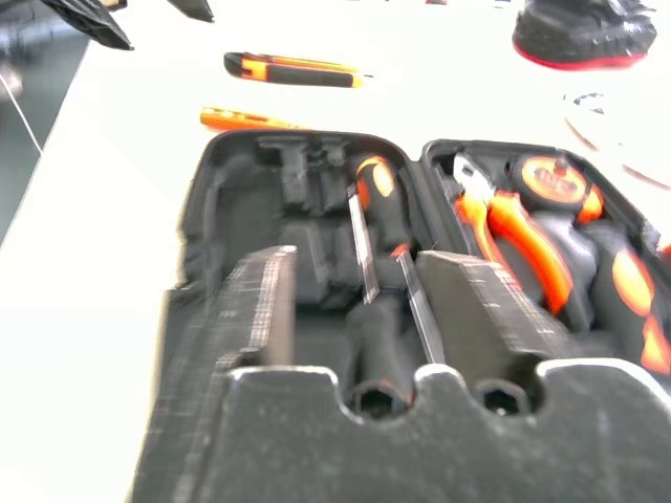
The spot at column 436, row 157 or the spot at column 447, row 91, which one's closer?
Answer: The spot at column 436, row 157.
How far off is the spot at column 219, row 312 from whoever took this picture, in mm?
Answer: About 72 millimeters.
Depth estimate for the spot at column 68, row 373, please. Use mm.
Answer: About 184 millimeters.
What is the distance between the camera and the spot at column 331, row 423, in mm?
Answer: About 54 millimeters.
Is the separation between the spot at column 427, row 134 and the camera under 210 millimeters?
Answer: No.
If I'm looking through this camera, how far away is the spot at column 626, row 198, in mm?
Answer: About 285 millimeters.
